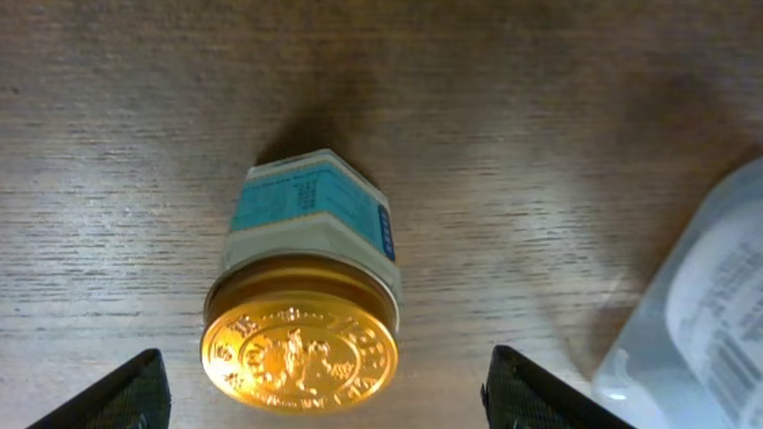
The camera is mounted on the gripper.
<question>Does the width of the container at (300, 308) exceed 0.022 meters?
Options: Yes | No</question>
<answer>Yes</answer>
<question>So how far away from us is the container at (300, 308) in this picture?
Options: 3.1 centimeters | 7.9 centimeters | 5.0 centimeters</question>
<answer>7.9 centimeters</answer>
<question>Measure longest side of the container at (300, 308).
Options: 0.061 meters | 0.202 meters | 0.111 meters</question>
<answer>0.061 meters</answer>
